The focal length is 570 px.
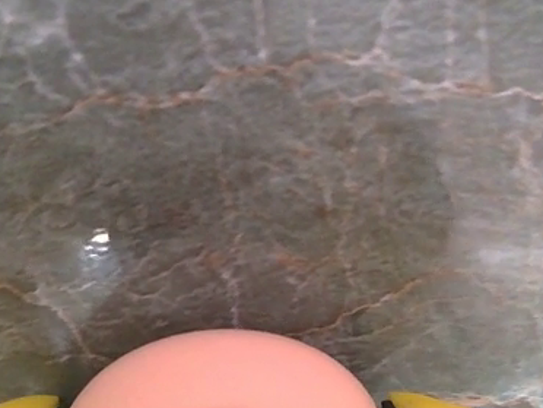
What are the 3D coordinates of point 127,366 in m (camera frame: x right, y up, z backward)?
(-0.020, -0.022, -0.078)

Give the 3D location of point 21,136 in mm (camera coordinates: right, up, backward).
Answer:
(-30, 8, -67)

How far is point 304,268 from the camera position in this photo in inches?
3.25

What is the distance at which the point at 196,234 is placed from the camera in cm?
7.7

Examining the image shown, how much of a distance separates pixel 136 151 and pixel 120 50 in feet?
0.04

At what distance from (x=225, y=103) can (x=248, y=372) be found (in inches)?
1.37

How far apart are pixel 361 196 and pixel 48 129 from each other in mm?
41

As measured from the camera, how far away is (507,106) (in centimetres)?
7.5

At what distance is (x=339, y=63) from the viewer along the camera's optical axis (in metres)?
0.07

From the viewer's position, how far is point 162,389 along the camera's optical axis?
0.07 m

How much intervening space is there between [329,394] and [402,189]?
2.9 cm

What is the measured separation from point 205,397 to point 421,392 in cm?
4.3

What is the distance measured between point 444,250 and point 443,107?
0.02m

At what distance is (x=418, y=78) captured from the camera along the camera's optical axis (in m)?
0.07

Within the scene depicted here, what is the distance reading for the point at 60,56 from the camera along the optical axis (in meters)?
0.06

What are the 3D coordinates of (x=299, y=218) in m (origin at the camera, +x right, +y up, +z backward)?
(0.004, -0.002, -0.078)

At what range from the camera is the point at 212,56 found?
6.6cm

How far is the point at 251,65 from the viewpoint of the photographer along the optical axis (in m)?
0.07
